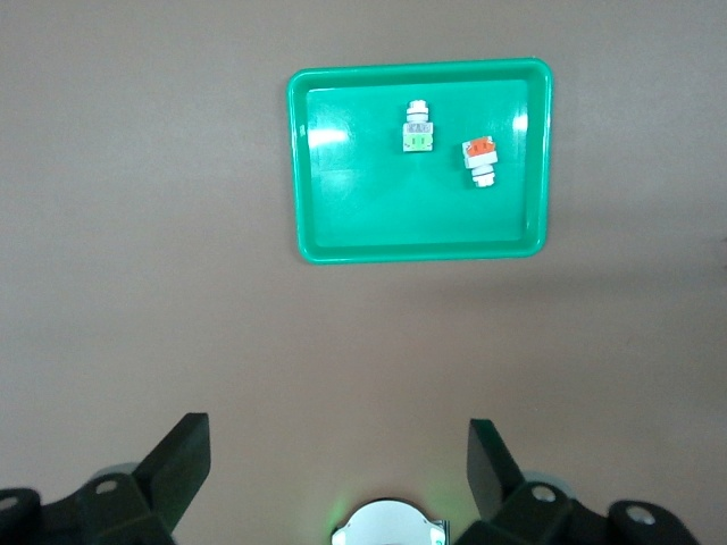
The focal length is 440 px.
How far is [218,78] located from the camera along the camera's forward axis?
57.8 centimetres

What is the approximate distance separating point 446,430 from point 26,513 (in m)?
0.654

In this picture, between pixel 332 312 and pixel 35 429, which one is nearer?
pixel 332 312

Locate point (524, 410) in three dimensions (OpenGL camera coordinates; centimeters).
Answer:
(24.3, -20.6, -68.0)

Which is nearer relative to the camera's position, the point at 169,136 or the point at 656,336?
the point at 169,136

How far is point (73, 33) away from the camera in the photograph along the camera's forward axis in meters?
0.569

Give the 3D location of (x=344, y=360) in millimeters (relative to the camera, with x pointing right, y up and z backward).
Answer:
(-34, -126, -666)

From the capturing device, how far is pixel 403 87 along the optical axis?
57.7cm

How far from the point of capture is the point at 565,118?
22.92 inches

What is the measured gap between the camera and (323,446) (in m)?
0.701

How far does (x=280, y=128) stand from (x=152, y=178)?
0.631 ft

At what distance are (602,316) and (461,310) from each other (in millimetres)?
208

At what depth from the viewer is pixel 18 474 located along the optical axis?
28.46 inches

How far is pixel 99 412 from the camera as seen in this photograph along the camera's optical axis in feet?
2.279

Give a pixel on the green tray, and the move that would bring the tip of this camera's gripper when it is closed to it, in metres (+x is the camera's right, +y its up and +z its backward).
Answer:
[298, 170], offset (-0.081, 0.204, -0.422)

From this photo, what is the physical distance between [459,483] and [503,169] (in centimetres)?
49.6

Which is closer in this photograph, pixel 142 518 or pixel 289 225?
pixel 142 518

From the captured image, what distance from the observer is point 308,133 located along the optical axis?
23.33 inches
